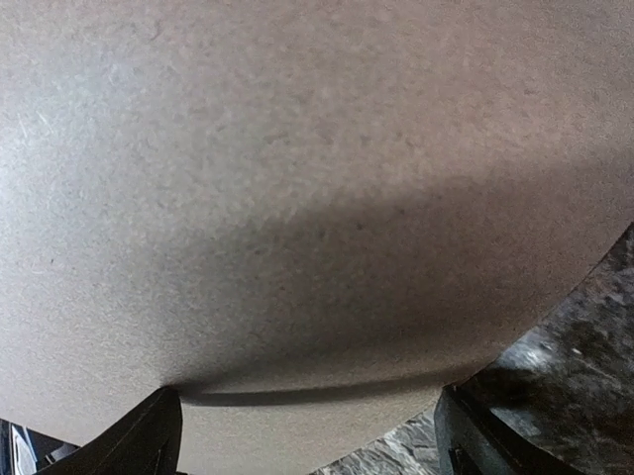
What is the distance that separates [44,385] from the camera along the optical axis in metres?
0.10

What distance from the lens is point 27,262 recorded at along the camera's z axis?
0.197 feet

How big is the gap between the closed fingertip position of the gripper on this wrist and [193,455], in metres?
0.09

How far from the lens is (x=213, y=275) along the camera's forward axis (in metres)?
0.06

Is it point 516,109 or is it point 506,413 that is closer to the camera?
point 516,109

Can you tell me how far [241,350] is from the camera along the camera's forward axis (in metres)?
0.08

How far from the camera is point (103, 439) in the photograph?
6.0 cm

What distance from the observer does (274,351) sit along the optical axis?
7.6 centimetres

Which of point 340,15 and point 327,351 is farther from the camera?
point 327,351

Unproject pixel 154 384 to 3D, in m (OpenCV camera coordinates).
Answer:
(-0.046, 0.043, 0.087)

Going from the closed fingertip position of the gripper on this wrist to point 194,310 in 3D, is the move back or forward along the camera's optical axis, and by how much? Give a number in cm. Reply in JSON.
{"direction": "back", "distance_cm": 2.6}

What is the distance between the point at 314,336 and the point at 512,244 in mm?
46

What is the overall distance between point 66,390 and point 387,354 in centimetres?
11.5

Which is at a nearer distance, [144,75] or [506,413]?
[144,75]

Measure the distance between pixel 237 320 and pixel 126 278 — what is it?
25 mm

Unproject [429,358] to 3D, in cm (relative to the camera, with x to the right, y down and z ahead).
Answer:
(3.1, 3.1, 7.9)

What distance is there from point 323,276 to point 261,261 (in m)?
0.01

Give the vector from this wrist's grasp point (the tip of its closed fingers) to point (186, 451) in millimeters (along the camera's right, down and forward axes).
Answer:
(-60, 53, 43)

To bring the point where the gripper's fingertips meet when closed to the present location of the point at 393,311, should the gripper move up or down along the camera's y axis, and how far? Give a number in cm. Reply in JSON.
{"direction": "up", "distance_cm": 3.7}

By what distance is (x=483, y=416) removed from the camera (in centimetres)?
7.0

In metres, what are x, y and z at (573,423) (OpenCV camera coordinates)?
(0.070, 0.049, 0.061)

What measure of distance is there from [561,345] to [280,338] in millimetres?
70

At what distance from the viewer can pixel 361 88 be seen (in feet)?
0.14

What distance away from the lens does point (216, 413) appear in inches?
3.90
